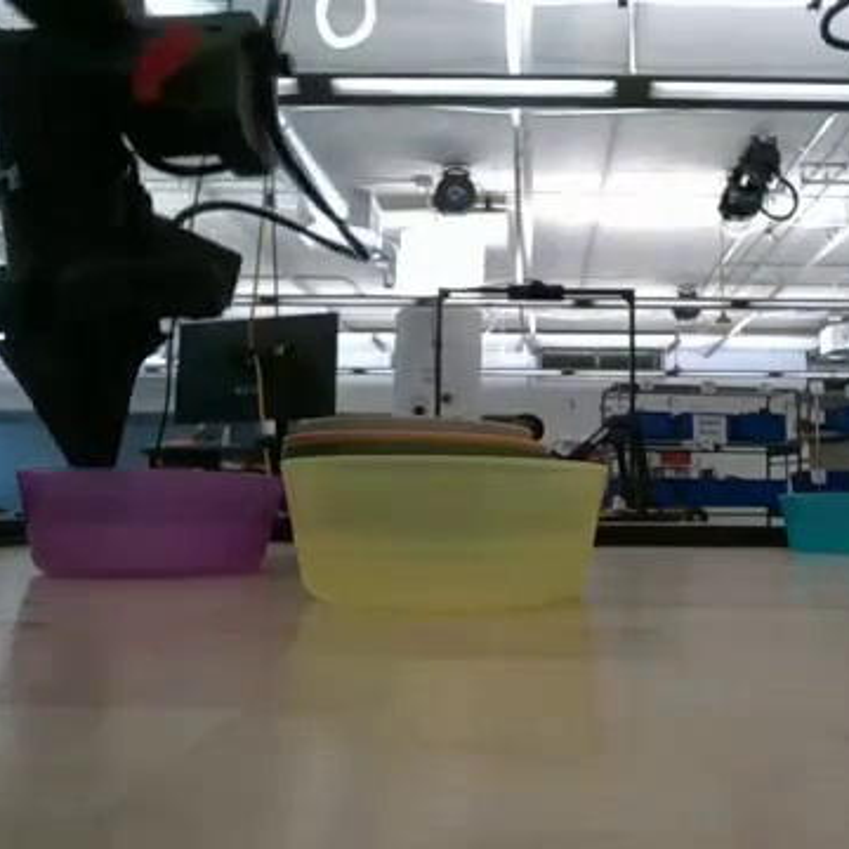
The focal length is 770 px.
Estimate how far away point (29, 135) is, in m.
0.359
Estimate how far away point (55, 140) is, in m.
0.362
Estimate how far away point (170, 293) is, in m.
0.339
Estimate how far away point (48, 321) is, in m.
0.401
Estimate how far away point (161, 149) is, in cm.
37.9
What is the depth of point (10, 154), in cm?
36.1
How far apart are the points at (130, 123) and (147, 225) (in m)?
0.048
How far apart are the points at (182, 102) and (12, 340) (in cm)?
15.0
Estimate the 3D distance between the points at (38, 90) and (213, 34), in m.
0.085
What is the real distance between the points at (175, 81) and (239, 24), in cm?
4.8
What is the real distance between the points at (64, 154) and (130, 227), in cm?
4.4
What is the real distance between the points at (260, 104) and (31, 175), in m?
0.109
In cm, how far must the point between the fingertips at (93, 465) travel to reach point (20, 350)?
6.8
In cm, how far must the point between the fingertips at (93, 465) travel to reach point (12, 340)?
7.3
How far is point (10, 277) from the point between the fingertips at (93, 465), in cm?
10.0
